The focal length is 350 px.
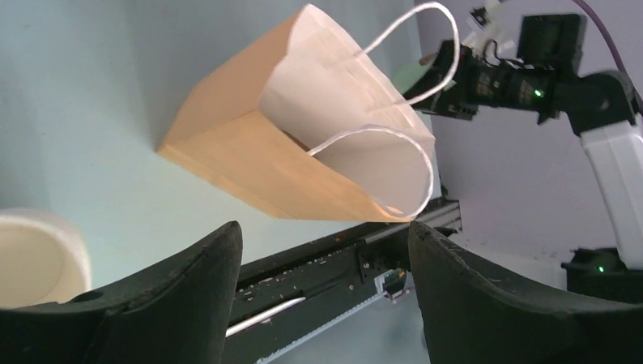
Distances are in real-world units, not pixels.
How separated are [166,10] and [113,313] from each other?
526 mm

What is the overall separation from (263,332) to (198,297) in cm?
49.2

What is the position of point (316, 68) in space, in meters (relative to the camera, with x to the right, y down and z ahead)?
(-0.005, -0.122, 0.375)

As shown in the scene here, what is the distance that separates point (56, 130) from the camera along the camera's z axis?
39.7 centimetres

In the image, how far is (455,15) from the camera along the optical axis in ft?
2.843

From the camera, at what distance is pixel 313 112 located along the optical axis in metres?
0.447

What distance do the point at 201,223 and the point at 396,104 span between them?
31.3 cm

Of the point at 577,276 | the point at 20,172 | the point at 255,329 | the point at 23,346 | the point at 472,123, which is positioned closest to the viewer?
the point at 23,346

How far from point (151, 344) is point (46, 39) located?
18.38 inches

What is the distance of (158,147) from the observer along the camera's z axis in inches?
18.29

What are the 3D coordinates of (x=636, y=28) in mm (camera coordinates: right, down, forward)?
(579, -281, 627)

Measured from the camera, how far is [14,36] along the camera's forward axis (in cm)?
38.0

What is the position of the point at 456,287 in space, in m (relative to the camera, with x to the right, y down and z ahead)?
(0.036, 0.028, 0.091)

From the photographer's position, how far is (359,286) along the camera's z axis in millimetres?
681

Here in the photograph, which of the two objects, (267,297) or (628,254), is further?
(267,297)

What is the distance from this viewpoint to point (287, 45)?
0.901 ft

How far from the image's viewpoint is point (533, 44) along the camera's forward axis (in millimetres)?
427

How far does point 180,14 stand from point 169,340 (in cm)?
52.1

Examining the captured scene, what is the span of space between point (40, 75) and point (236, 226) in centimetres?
39.9

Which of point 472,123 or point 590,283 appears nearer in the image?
point 590,283

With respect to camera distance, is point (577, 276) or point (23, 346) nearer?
point (23, 346)

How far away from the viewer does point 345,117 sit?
434 mm

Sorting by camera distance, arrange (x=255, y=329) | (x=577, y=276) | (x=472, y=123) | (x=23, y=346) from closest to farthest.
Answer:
(x=23, y=346) → (x=577, y=276) → (x=255, y=329) → (x=472, y=123)
